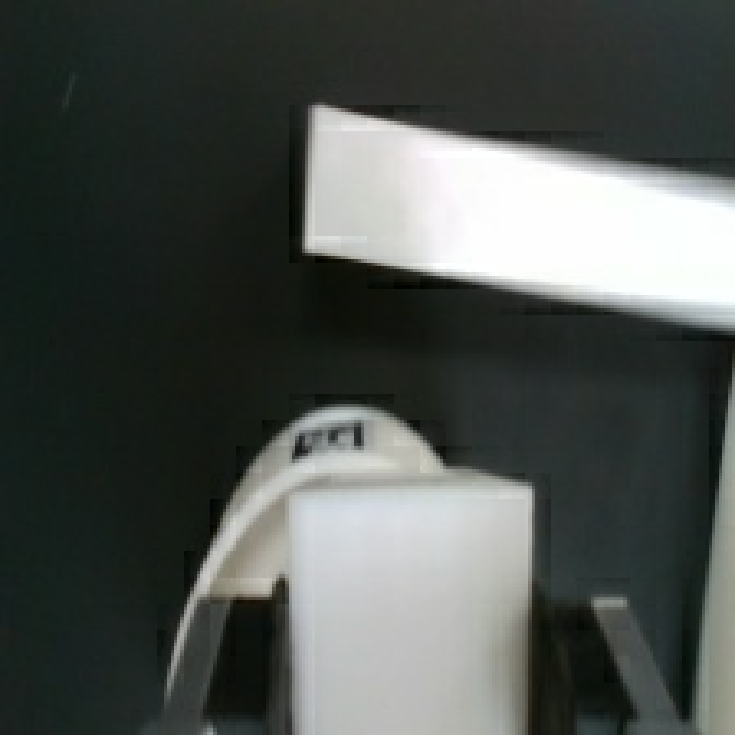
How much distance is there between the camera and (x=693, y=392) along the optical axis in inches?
7.19

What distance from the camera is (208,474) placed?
0.165m

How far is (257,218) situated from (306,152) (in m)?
0.019

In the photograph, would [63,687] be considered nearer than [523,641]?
No

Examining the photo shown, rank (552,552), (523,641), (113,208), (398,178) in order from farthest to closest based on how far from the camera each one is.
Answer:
1. (552,552)
2. (113,208)
3. (398,178)
4. (523,641)

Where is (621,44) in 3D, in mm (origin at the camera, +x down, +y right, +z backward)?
(-56, 79, -164)

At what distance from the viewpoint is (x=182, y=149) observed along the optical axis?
15.3 cm

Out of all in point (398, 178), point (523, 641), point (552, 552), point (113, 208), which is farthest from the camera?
point (552, 552)

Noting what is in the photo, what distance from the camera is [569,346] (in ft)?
0.574

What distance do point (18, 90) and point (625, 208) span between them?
16.8 centimetres

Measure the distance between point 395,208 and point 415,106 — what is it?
0.036 m

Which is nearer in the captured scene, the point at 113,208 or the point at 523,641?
the point at 523,641

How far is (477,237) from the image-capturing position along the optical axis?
13.4 cm

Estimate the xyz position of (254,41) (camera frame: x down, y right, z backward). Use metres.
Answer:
(-0.052, -0.034, -0.151)

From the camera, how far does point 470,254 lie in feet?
0.442

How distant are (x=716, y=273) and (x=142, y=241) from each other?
0.165 meters

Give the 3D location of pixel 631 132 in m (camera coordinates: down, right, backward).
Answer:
(-0.042, 0.084, -0.168)

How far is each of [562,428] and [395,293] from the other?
6.5 centimetres

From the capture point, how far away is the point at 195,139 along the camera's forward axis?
0.153 metres

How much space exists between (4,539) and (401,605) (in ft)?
0.460

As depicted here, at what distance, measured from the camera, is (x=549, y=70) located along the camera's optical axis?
0.163m

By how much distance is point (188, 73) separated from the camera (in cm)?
15.0
